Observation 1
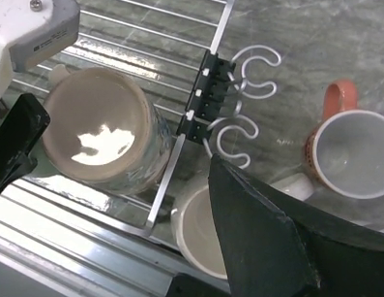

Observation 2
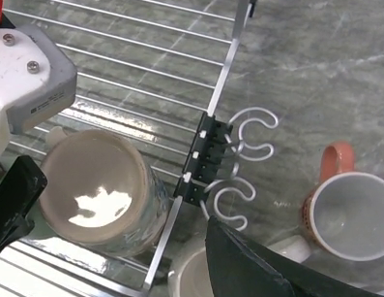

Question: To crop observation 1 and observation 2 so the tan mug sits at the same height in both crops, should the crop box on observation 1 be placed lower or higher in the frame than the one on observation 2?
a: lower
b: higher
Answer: b

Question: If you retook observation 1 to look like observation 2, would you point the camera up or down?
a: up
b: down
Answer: a

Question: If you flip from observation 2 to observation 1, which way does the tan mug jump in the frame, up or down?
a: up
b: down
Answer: a

